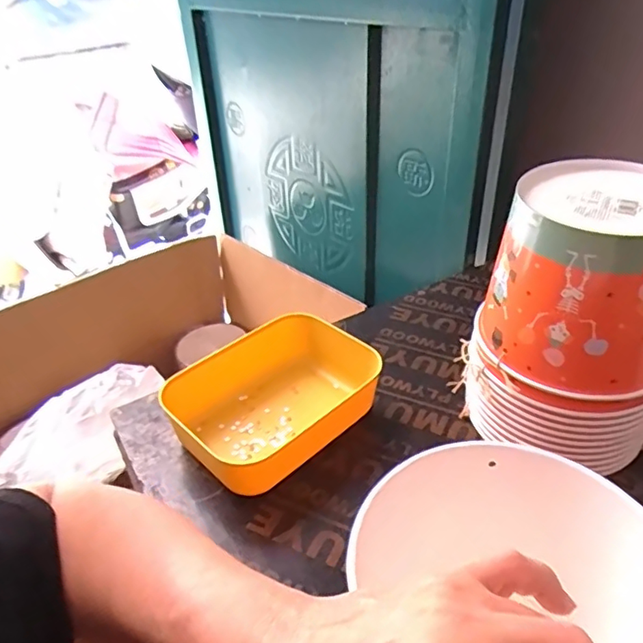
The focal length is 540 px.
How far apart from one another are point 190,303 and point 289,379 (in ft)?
2.304

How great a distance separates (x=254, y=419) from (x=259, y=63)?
73.9 centimetres

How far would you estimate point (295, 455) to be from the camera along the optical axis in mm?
466

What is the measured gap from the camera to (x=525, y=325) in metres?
0.423

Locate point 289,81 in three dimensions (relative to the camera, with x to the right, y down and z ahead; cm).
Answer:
(-5.5, -41.8, 94.4)

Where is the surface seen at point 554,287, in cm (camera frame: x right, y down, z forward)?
(16.9, -2.5, 39.4)

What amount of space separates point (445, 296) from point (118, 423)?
1.402 feet

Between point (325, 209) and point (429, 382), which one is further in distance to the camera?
point (325, 209)

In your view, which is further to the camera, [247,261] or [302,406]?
[247,261]

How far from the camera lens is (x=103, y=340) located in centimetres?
118.4

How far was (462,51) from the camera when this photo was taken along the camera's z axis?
661mm

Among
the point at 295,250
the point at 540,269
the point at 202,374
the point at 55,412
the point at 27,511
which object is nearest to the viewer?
the point at 27,511

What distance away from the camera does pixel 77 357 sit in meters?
1.154

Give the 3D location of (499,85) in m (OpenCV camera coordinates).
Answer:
(0.216, -0.287, 0.661)

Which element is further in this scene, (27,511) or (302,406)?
(302,406)

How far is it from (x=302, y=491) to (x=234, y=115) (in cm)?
92.1

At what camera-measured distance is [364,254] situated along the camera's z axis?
0.966m

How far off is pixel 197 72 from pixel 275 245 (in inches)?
15.42

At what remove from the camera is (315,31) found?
0.847 meters

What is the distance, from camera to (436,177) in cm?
79.0

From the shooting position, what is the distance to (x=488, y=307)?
47.1 cm

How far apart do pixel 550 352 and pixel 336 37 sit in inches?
24.30

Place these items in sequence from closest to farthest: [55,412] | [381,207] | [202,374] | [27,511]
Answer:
[27,511] → [202,374] → [55,412] → [381,207]
